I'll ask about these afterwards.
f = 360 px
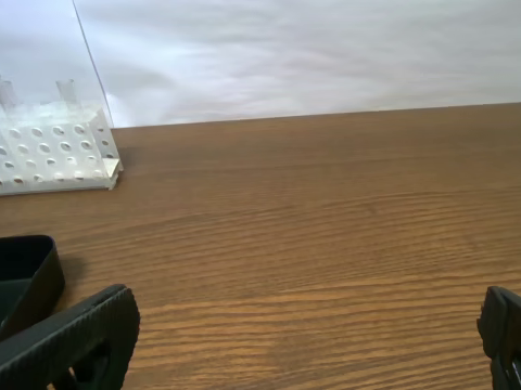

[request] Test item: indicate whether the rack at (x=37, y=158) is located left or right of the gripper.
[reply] left
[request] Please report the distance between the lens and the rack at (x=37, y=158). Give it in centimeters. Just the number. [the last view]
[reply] 39.1
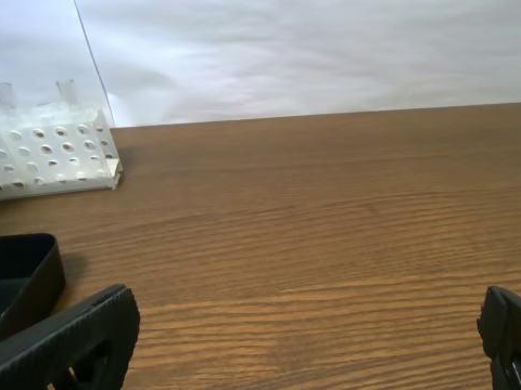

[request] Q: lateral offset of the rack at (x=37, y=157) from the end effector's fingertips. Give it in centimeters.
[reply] left 32.1
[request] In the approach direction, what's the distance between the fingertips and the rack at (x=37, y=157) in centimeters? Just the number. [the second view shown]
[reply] 26.4
